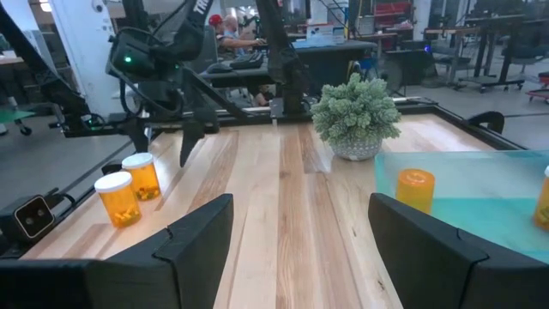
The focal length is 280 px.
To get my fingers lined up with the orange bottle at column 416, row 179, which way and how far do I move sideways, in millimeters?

Right: 148 millimeters

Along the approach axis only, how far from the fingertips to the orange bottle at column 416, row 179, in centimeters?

Approximately 18.8 centimeters

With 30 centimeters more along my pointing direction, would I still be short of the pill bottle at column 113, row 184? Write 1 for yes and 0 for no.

0

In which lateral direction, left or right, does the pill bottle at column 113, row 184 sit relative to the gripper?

Left

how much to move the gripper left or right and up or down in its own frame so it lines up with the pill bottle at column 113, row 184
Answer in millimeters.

Left: 216 millimeters and down: 103 millimeters

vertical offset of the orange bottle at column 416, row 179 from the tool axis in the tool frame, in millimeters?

Down: 79 millimeters

